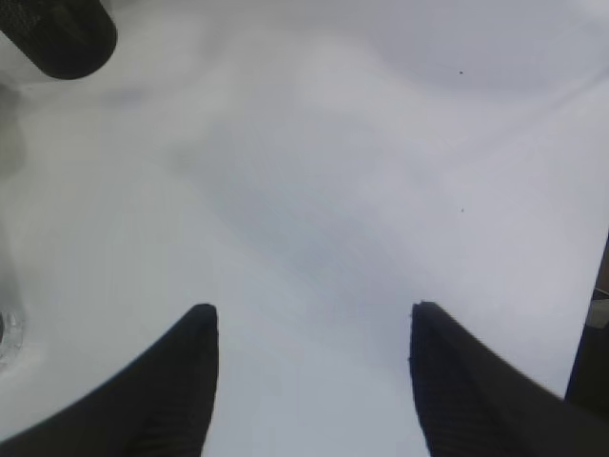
Camera distance of the surface at (537,401), in mm? Number only.
Answer:
75
In the actual world, the surface at (476,196) is how far from the surface at (161,363), in mm? Number only.
Answer:
316
State how much farther from the camera the surface at (504,324) is than the surface at (156,424). Give it in mm. Number only.
Answer:
250
What's the distance from my viewpoint to the surface at (161,363), in mm? Number only.
Answer:
88
Need depth of the surface at (505,405) from the camera. Give it in mm. Number only.
Answer:
74
please estimate depth for the surface at (476,196)
Give it in mm. Number only.
Answer:
359
Give me the depth of the surface at (25,362). Give it in mm. Number only.
Answer:
342
